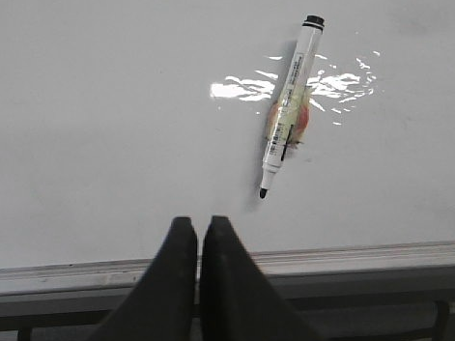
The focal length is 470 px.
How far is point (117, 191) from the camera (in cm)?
35.9
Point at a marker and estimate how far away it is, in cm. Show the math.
Pixel: (291, 97)
Endpoints: (263, 197), (314, 15)
Apparent size = sqrt((314 - 263)**2 + (197 - 15)**2) = 189 px
Real size ~ 13.5 cm
Distance from the camera = focal length * real size / apparent size = 470 * 13.5 / 189 = 33.6 cm
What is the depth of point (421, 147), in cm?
36.8
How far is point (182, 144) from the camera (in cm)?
36.0
